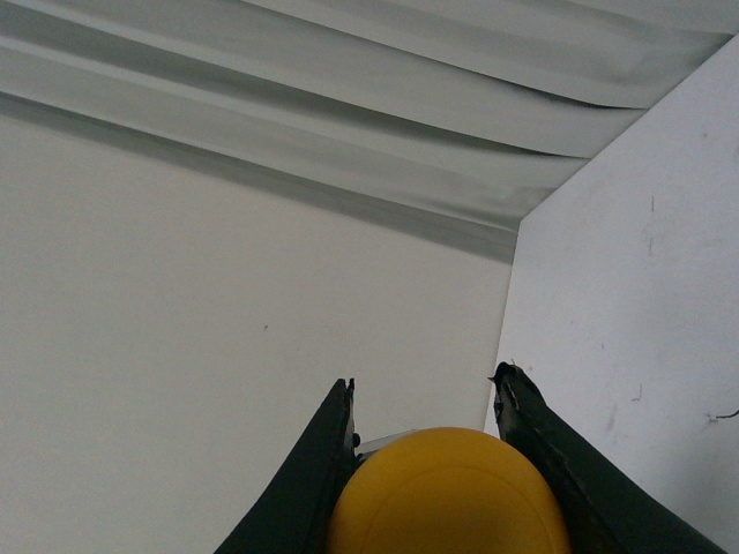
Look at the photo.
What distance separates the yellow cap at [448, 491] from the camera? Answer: 67mm
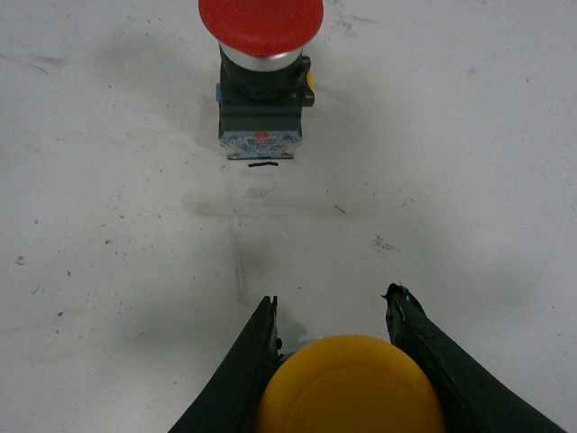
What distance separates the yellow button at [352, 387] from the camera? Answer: 68mm
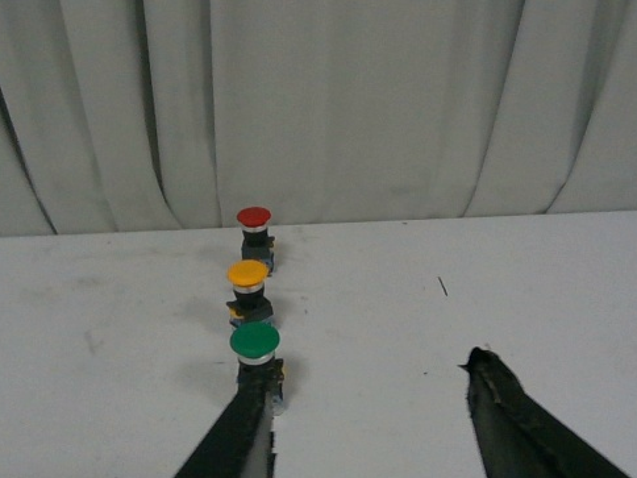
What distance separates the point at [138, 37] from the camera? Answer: 571mm
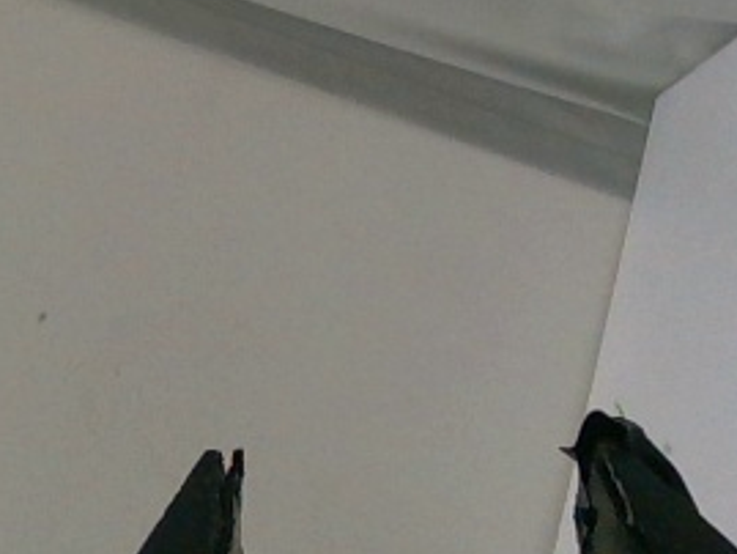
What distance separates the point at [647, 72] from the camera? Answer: 854mm
